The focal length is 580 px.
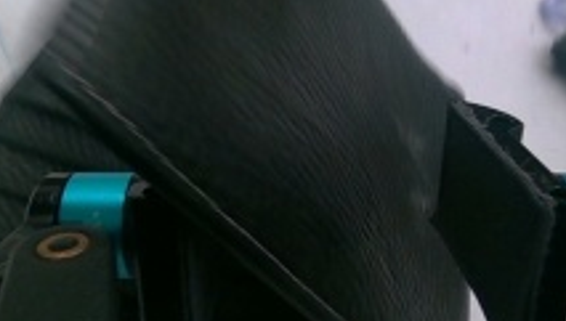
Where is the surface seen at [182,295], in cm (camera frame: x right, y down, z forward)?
(-1.5, 2.0, 8.6)

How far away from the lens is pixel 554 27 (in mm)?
229

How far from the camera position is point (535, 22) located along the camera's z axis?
0.748ft

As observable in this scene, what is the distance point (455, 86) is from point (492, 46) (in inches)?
1.26

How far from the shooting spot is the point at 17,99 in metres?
0.142

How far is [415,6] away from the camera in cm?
21.2

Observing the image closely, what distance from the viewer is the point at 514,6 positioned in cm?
23.0

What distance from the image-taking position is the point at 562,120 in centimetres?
20.0

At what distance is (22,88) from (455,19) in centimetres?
15.2

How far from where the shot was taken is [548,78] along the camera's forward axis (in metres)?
0.211

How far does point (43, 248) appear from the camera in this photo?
72 mm

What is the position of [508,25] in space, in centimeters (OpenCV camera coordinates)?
(8.8, -5.3, 22.2)

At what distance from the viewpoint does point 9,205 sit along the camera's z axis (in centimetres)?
11.6

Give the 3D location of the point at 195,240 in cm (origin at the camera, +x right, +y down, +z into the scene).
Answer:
(-1.3, 1.2, 8.6)
